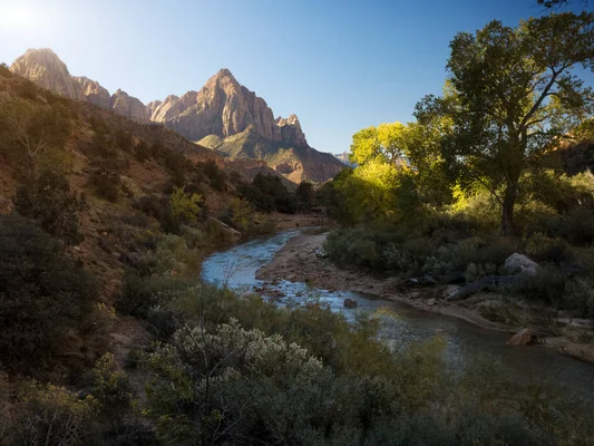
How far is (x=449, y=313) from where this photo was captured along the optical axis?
1362 centimetres

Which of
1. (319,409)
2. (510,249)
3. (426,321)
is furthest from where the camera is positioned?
(510,249)

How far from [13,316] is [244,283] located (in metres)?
12.7

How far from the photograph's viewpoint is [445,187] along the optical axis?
771 inches

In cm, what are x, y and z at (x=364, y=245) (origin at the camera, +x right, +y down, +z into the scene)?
(355, 120, 2037)

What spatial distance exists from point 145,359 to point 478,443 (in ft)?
16.8

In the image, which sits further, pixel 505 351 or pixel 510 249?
pixel 510 249

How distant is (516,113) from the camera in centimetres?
1689

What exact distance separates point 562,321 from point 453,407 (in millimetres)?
8034

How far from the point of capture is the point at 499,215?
64.9 feet

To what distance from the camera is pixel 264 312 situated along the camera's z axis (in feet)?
30.2

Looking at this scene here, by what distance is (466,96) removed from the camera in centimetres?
1786

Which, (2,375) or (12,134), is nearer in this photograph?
(2,375)

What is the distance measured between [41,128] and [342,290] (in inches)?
646

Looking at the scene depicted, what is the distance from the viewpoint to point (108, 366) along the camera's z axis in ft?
19.8

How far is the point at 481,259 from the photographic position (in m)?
15.8

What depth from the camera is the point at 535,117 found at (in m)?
17.6

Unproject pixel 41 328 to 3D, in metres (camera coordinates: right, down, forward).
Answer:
(-4.01, 1.66, 6.04)

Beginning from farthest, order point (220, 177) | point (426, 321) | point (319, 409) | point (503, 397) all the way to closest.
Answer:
1. point (220, 177)
2. point (426, 321)
3. point (503, 397)
4. point (319, 409)

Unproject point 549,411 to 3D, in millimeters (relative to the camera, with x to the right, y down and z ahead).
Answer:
(3732, 2790, 5795)

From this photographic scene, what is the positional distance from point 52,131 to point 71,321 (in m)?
16.1

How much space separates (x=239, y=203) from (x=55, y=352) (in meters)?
32.4

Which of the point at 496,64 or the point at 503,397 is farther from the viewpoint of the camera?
the point at 496,64
